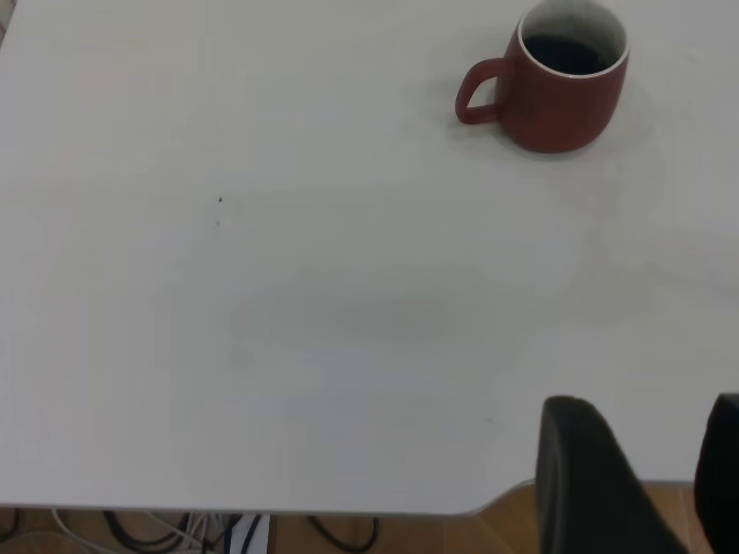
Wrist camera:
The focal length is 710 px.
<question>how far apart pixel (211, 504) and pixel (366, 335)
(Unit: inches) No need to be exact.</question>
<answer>Roughly 6 inches.</answer>
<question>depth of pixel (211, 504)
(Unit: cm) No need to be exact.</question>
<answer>Roughly 45 centimeters.</answer>
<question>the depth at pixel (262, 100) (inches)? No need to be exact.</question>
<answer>Roughly 23 inches.</answer>
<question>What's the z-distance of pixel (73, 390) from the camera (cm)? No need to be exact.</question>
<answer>Roughly 48 centimeters.</answer>
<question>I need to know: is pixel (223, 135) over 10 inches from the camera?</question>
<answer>Yes.</answer>
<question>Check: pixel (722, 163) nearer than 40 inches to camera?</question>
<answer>Yes.</answer>
